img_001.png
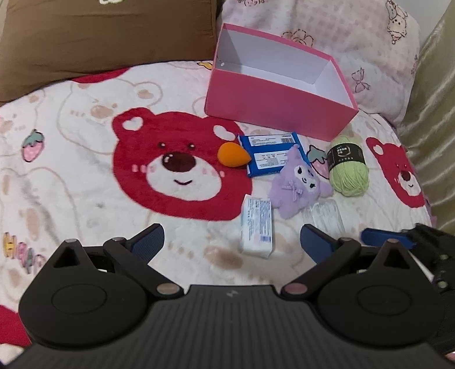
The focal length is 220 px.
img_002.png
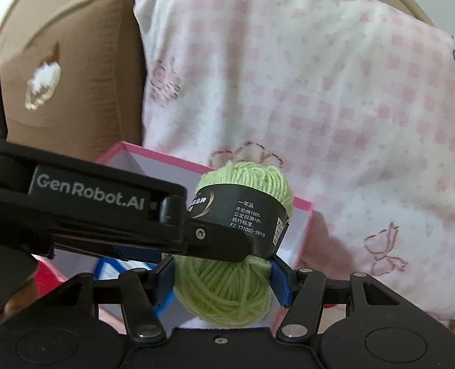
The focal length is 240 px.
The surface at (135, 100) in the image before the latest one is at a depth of 15.9 inches.
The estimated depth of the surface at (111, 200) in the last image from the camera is 2.5 inches.
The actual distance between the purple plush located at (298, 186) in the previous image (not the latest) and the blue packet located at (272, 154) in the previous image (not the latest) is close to 3.2 inches.
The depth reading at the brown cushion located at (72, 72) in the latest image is 13.2 inches.
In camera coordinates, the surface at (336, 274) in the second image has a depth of 12.0 inches.
